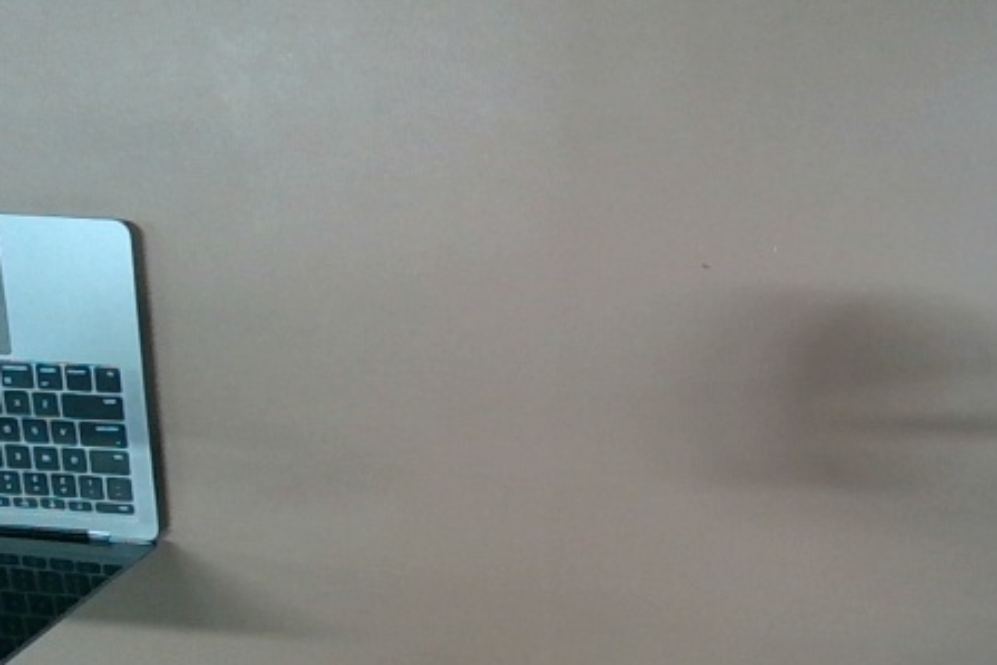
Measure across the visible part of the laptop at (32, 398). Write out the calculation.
Actual span ~ 25.1 cm
Opposite edges: (32, 217), (32, 639)
Span in the image = 639 - 217 = 422 px
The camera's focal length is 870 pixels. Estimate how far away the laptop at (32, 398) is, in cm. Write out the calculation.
Distance from the camera = focal length * actual span / span in the image = 870 * 25.1 / 422 = 51.7 cm
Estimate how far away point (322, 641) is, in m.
0.59
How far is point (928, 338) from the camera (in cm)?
52.0
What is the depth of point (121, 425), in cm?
55.3
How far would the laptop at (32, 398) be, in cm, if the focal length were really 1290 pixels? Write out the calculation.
Distance from the camera = focal length * actual span / span in the image = 1290 * 25.1 / 422 = 76.7 cm
